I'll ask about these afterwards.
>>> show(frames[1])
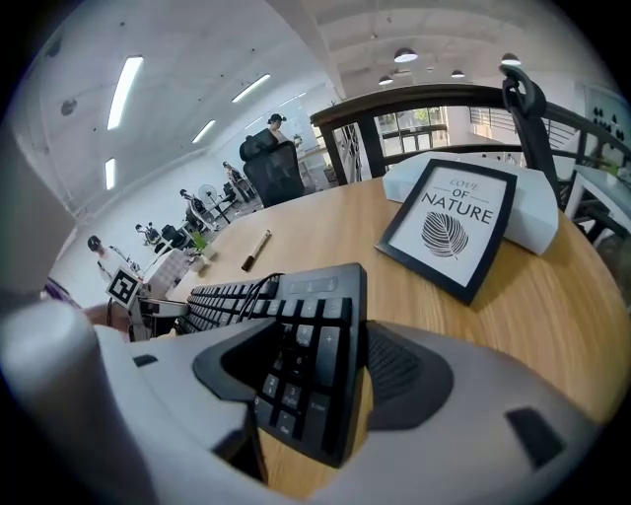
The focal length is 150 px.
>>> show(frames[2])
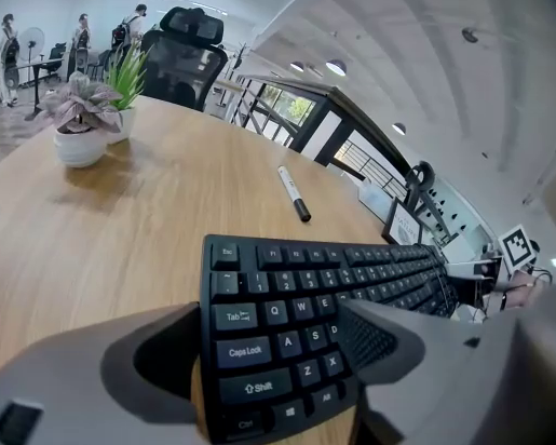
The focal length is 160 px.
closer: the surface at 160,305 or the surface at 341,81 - the surface at 160,305
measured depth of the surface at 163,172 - 0.16 m
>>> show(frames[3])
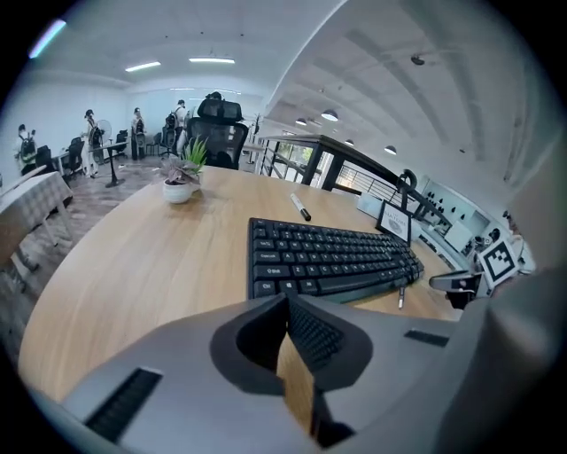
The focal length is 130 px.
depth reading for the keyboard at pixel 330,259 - 0.17 m
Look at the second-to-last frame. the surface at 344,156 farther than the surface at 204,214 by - 6.23 m
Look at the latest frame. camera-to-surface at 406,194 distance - 0.64 m
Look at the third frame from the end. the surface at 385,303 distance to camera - 0.17 m
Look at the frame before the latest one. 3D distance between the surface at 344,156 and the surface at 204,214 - 7.44 m
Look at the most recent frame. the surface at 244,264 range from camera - 0.17 m
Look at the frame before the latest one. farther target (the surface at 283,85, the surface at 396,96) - the surface at 396,96
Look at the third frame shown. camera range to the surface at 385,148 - 3.87 m
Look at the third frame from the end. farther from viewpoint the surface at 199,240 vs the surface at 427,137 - the surface at 427,137
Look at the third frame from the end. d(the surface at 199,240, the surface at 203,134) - 6.30 m
